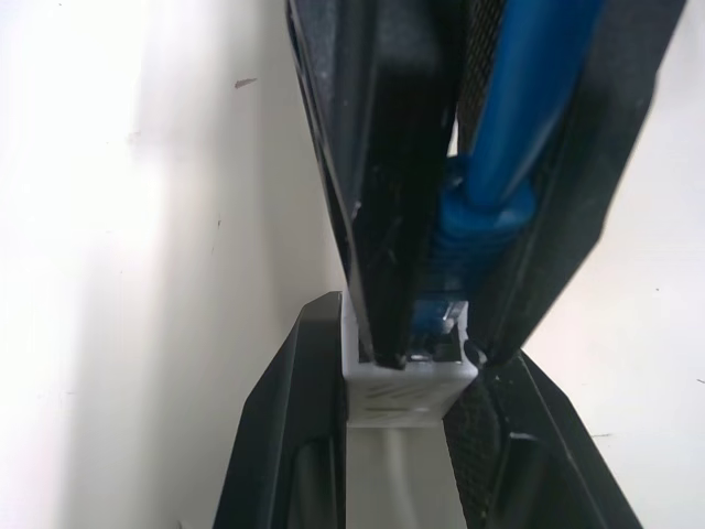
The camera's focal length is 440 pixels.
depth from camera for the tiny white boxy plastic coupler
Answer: approx. 2.7 inches
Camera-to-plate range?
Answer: not found
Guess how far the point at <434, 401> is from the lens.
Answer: approx. 2.9 inches
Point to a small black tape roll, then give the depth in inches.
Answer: can't see any small black tape roll
